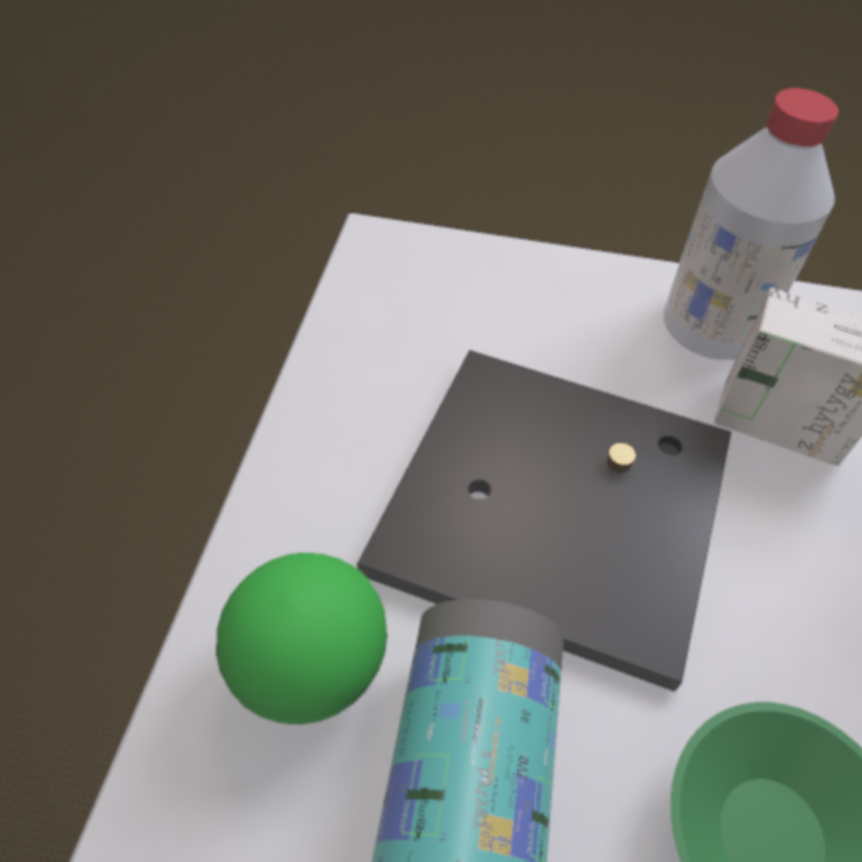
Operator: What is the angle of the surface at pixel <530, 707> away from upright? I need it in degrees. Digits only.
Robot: 54
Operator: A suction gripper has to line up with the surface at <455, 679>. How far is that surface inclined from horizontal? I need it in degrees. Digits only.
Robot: 22
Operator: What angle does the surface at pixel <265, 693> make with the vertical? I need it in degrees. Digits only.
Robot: 28
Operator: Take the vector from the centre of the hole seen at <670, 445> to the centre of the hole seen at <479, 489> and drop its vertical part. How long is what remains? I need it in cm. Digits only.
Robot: 10.7
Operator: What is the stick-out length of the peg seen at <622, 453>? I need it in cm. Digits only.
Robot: 0.8
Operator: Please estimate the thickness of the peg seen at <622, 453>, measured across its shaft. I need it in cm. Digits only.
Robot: 1.3
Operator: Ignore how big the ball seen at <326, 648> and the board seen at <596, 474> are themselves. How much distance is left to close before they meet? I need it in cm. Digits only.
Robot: 1.7
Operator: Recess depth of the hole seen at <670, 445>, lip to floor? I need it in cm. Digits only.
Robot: 0.7
